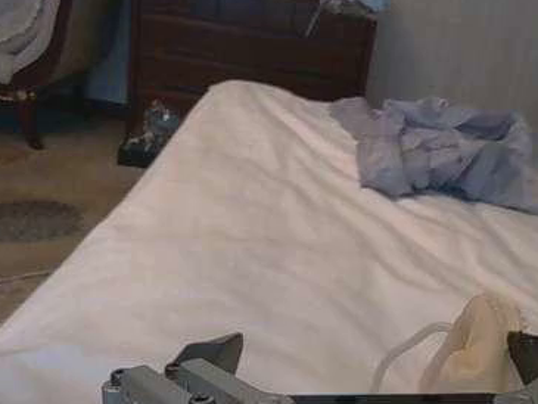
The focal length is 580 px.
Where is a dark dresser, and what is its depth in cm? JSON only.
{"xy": [201, 33], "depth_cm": 275.2}
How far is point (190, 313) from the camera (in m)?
0.481
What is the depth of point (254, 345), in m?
0.458
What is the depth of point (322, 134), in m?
1.165
